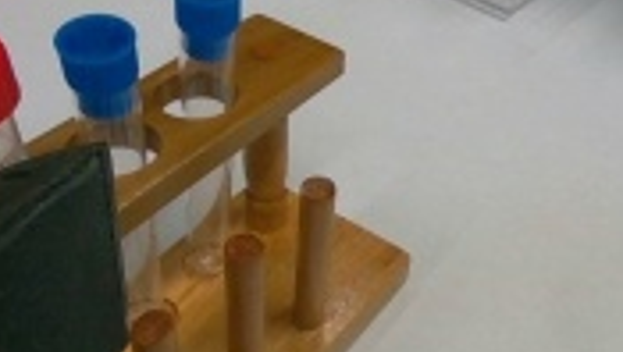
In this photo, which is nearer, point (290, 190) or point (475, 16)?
point (290, 190)

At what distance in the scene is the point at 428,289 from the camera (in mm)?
278

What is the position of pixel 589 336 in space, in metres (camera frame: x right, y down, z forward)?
(0.098, 0.057, 0.263)

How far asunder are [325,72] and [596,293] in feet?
0.44

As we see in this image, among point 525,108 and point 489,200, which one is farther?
point 525,108

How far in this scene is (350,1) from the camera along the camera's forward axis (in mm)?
434

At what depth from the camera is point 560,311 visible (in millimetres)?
271

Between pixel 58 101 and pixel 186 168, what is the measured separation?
176mm

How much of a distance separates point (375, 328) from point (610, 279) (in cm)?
9.4

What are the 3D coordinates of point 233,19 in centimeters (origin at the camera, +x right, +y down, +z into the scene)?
(-1.8, -3.8, 19.1)

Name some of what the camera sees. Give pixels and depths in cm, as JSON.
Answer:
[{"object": "wooden rack", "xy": [201, 307], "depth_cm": 25.2}]

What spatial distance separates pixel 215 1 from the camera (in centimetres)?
18.6

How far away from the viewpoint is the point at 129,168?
0.20 metres

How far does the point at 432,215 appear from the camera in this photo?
30.7cm

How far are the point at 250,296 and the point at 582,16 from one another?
1.052ft

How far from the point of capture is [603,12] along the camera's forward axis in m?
0.44

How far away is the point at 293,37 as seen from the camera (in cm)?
24.3

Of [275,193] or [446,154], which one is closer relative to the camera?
[275,193]
